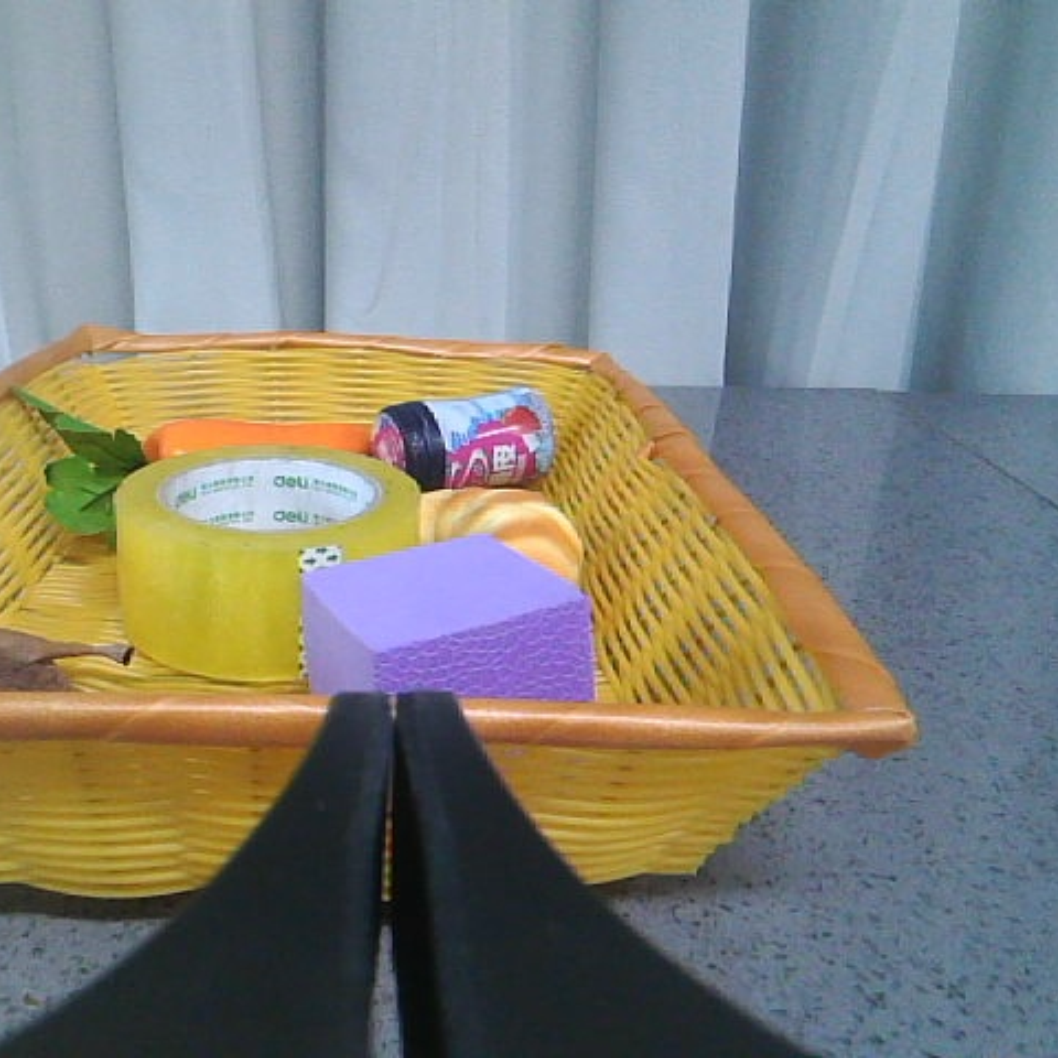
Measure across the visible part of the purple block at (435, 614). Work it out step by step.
Actual size ≈ 7.7 cm
Edges: (302, 610), (592, 620)
Size in pixels = sqrt((592 - 302)^2 + (620 - 610)^2) = 290 px
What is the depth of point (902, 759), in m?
0.337
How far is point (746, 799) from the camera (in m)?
0.239
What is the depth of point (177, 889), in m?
0.255
